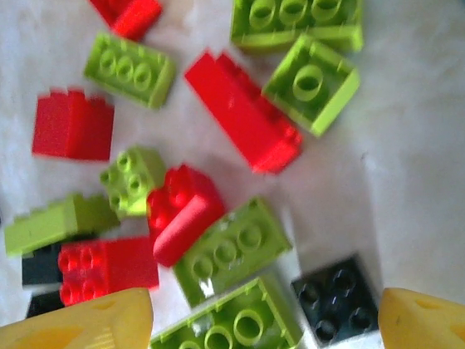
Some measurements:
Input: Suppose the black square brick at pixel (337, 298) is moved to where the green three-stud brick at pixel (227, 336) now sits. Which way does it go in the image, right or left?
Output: left
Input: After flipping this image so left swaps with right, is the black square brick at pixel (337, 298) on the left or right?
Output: left
